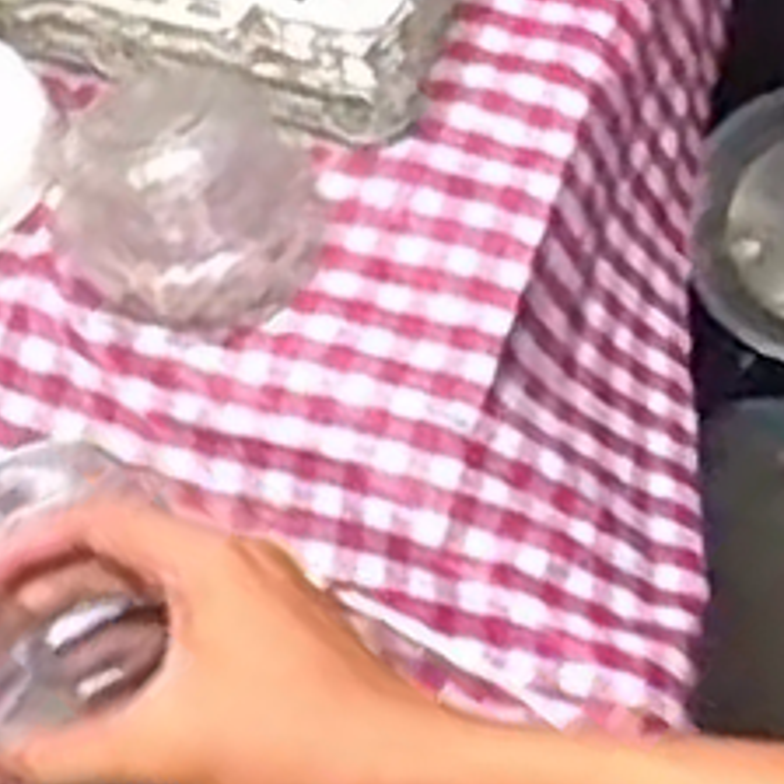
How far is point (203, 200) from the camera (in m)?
0.846
